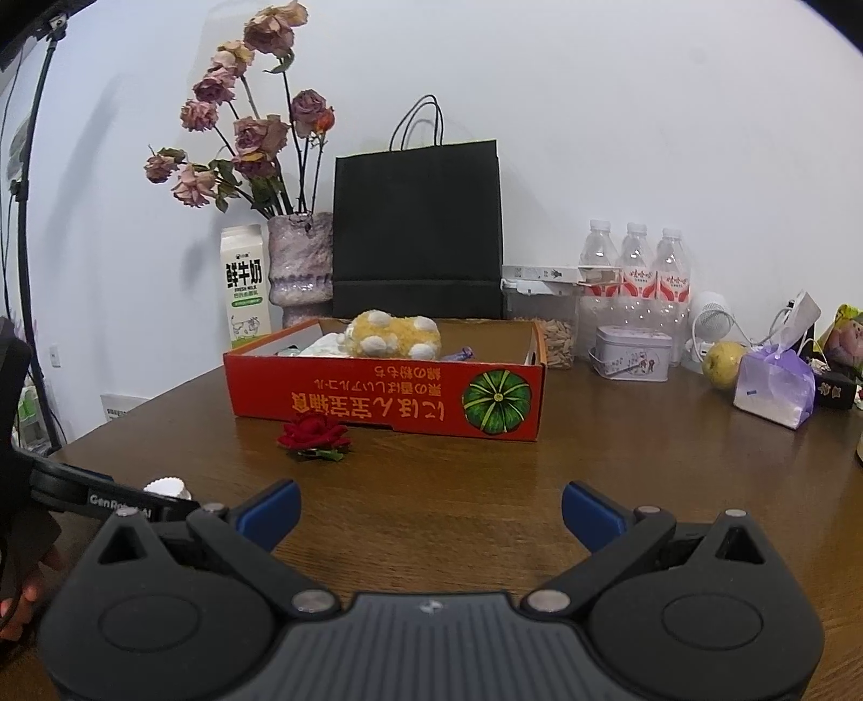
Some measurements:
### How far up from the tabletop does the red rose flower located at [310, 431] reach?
It's 35 millimeters tall.

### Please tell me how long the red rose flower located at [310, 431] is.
Roughly 52 millimeters.

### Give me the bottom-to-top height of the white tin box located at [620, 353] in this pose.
I'd say 62 millimeters.

